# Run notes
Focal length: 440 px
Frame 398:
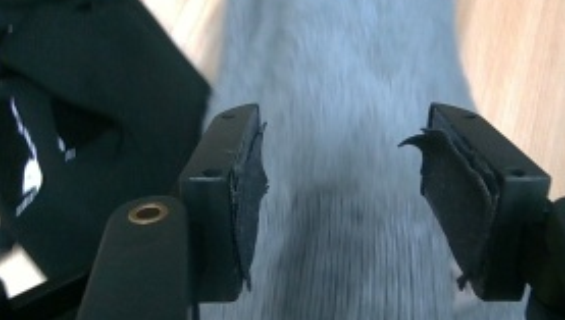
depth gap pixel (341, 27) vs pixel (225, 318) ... 0.031 m
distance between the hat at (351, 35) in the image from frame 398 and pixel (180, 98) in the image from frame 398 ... 0.082 m
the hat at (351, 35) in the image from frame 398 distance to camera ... 0.202 m
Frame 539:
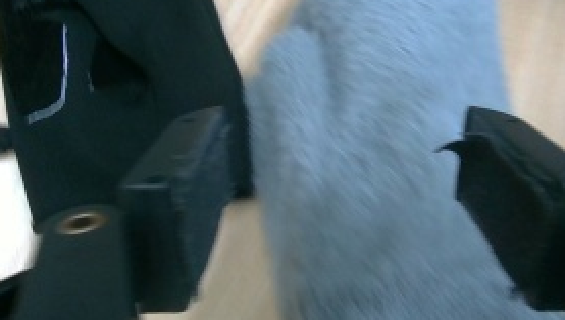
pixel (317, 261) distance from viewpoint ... 0.169 m
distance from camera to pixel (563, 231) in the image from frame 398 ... 0.066 m
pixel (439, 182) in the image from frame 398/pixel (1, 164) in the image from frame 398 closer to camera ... pixel (439, 182) in the image from frame 398
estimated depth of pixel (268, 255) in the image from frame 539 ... 0.185 m
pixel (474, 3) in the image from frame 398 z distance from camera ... 0.232 m
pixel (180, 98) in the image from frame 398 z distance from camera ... 0.192 m
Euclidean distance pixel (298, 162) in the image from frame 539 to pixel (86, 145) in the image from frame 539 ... 0.083 m
